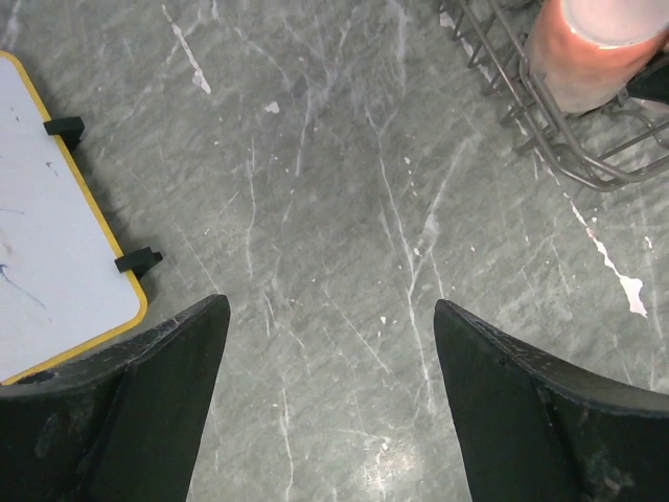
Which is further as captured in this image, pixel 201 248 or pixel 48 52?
pixel 48 52

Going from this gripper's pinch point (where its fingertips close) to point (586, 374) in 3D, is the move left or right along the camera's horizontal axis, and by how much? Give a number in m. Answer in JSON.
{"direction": "right", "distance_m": 0.052}

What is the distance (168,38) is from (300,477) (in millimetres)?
437

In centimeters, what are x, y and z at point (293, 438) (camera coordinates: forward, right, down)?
(36.9, -3.6, 16.8)

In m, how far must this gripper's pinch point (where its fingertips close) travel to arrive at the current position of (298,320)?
0.230

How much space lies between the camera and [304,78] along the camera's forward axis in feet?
1.257

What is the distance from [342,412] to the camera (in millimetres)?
366

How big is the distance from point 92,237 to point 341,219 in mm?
223

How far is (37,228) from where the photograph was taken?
1.142ft

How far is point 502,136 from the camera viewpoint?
0.361m

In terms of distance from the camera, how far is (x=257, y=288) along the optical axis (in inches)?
14.92

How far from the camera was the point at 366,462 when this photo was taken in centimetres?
36.1

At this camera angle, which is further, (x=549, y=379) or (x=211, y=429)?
(x=211, y=429)

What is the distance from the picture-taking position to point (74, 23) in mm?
412

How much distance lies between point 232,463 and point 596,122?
1.462ft

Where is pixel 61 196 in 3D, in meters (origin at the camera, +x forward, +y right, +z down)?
(0.364, -0.245, -0.052)

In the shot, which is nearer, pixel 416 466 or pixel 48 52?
pixel 416 466

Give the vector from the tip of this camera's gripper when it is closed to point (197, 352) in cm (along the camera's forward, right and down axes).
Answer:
(-4.2, -3.7, 0.7)

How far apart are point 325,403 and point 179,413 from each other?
11.32 inches

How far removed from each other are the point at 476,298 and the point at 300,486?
231 millimetres

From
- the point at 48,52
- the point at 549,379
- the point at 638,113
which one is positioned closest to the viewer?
the point at 549,379

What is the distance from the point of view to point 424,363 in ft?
1.180

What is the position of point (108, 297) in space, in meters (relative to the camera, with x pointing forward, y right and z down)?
(0.350, -0.194, 0.038)

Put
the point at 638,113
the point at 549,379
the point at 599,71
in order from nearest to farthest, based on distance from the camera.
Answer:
1. the point at 549,379
2. the point at 599,71
3. the point at 638,113

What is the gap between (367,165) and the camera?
37.3cm

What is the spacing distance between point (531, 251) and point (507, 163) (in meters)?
0.080

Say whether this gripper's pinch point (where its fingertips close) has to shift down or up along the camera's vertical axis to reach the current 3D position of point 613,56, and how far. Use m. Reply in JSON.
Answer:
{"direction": "up", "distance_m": 0.147}
